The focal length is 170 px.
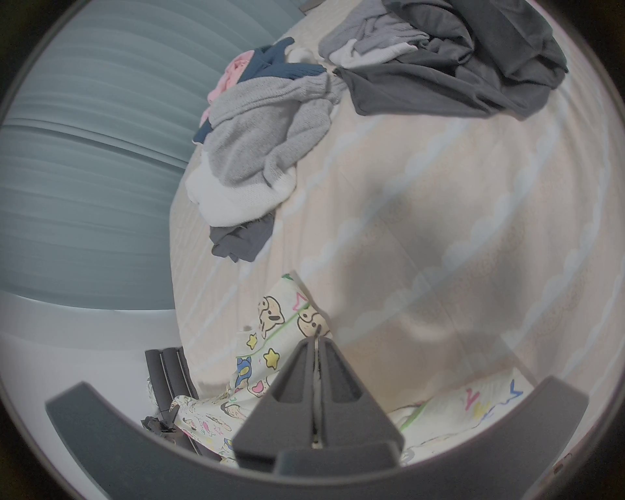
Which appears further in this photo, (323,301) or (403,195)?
(323,301)

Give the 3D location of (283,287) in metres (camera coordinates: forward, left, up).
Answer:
(0.162, 0.028, -0.037)

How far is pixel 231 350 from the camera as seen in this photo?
0.829ft

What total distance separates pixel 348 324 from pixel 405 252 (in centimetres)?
8.0

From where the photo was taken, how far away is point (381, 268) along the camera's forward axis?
0.133 metres

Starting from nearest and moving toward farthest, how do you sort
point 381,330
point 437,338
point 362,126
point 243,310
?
1. point 437,338
2. point 381,330
3. point 362,126
4. point 243,310

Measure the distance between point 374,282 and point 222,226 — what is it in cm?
20.5

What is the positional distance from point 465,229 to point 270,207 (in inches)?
7.82

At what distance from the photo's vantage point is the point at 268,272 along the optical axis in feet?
0.693

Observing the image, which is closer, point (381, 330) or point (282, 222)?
point (381, 330)

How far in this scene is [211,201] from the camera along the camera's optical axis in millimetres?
197

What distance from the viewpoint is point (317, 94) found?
16.6 centimetres

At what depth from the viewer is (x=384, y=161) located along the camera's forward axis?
141mm

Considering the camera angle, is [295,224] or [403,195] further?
[295,224]

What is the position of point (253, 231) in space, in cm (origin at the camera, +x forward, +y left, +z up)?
(23.0, 8.2, 2.6)

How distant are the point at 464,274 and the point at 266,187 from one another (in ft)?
0.683

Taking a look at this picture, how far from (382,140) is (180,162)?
1.241 meters

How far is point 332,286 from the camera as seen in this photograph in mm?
157

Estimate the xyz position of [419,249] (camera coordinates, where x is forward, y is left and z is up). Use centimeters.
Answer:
(11.7, -8.4, 0.1)

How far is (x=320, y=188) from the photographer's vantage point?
179 millimetres

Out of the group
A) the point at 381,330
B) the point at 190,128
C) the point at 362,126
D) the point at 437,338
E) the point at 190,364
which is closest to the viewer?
the point at 437,338

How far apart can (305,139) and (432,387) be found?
0.920ft

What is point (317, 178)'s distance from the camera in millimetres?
182
